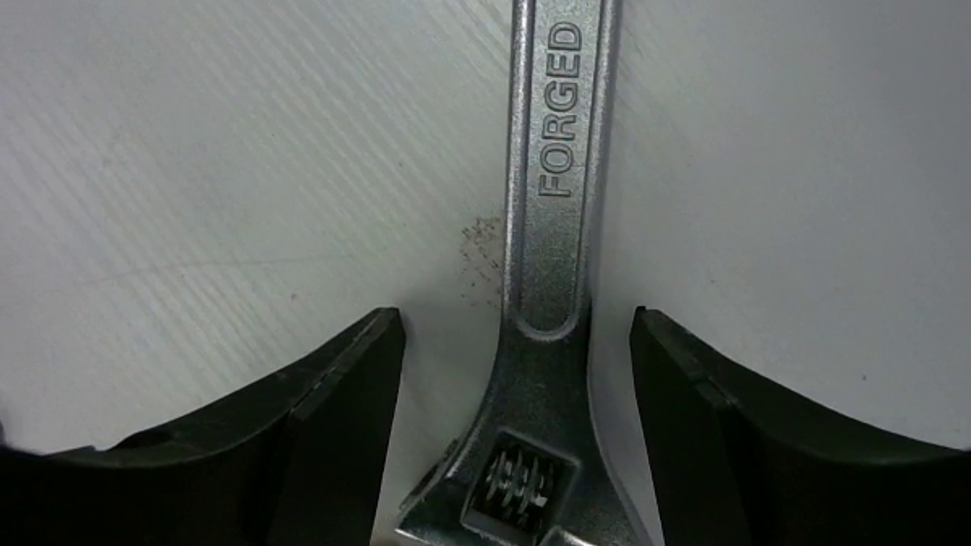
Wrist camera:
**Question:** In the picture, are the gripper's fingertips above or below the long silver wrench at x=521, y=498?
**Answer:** In the picture, the gripper's fingertips are above the long silver wrench at x=521, y=498.

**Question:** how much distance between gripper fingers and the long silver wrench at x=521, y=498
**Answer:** 4.1 centimetres, roughly.

